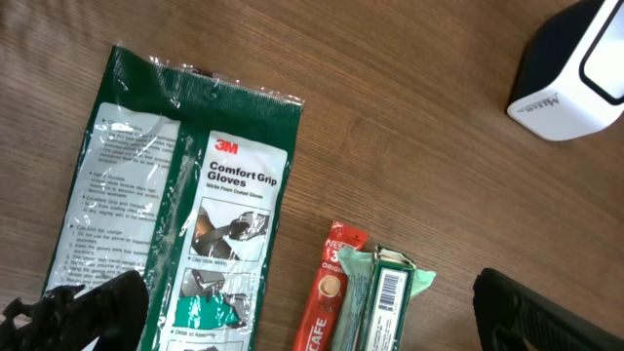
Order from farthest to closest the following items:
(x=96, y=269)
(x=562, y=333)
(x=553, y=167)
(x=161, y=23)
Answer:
(x=553, y=167)
(x=161, y=23)
(x=96, y=269)
(x=562, y=333)

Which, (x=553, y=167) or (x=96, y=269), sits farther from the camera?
(x=553, y=167)

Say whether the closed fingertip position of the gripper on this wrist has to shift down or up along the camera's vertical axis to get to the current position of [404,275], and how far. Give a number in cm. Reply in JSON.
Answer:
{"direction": "down", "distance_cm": 3.1}

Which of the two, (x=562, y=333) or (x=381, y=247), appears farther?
(x=381, y=247)

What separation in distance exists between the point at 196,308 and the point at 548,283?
36.9 cm

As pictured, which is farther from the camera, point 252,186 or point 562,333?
point 252,186

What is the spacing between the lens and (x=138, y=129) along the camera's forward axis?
8.26 inches

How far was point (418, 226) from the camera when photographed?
29.4 centimetres

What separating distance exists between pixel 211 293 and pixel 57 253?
0.311 feet

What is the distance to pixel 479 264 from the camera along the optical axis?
31.6cm

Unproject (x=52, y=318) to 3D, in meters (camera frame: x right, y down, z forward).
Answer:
(-0.054, 0.029, 0.065)

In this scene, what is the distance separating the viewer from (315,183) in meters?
0.26

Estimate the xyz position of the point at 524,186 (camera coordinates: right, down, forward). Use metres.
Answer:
(0.232, 0.011, 0.344)

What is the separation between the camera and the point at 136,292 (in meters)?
0.09

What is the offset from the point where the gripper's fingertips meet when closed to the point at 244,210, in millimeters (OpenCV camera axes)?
(-48, -10, 131)

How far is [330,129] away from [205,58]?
0.368 feet

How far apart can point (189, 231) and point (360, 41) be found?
0.21 metres

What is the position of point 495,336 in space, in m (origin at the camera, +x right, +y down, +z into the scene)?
(0.048, 0.042, 0.082)

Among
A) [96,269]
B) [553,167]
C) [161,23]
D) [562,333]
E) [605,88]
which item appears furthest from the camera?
[553,167]

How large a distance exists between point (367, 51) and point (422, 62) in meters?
0.06

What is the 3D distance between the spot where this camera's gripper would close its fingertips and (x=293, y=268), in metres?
0.16

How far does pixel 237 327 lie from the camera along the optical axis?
0.22 m

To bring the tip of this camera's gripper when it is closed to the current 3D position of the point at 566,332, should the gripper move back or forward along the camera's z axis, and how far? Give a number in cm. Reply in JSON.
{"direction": "back", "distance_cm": 3.3}

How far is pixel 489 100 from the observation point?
1.093 ft

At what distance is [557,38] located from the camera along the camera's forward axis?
1.006 feet

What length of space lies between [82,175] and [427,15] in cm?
32.4

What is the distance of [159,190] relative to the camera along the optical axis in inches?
8.19
